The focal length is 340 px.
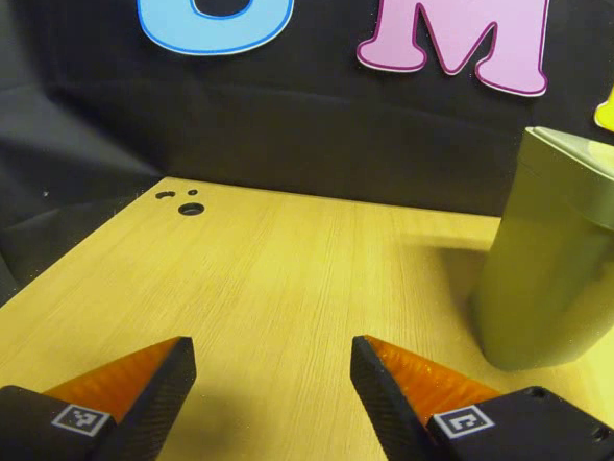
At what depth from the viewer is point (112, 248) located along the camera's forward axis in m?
0.51

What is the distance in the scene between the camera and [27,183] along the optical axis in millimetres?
580

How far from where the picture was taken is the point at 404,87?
1.670 ft

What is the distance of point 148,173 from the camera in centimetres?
74.0

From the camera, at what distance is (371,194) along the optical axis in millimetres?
688

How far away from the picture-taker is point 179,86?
0.54m

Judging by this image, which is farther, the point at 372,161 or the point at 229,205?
the point at 229,205

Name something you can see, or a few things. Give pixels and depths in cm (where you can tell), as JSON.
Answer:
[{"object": "garbage bin", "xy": [574, 260]}, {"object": "wooden desktop", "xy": [267, 301], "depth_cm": 45.4}]

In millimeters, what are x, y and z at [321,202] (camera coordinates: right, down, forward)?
(33, -68, 733)

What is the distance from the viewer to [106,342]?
1.108 feet

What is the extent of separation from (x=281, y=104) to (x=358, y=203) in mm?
302

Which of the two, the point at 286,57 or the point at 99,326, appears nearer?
the point at 99,326

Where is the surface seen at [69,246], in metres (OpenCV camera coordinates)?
(-0.619, 0.066, 0.719)

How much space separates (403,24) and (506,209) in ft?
1.18

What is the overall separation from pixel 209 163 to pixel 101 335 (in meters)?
0.47

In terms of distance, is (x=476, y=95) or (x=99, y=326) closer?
(x=99, y=326)

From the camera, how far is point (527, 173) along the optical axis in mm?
324

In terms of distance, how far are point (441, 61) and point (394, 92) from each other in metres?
0.11
